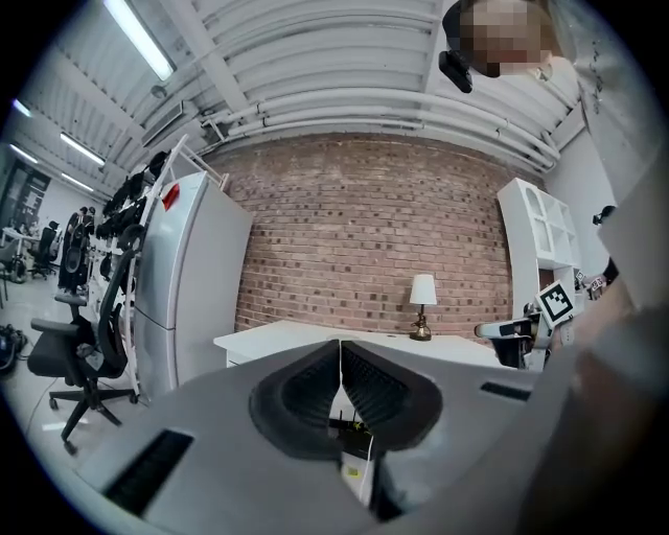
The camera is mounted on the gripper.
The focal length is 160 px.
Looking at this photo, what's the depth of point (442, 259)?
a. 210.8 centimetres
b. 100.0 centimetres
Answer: b
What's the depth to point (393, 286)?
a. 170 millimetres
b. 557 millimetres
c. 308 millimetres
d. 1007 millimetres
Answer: d
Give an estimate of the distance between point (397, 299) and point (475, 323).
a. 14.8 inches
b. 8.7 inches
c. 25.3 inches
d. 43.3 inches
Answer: c
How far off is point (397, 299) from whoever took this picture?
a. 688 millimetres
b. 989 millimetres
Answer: b
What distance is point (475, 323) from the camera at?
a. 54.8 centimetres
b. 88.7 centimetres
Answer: b
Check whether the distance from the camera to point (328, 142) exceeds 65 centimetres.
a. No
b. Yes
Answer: b
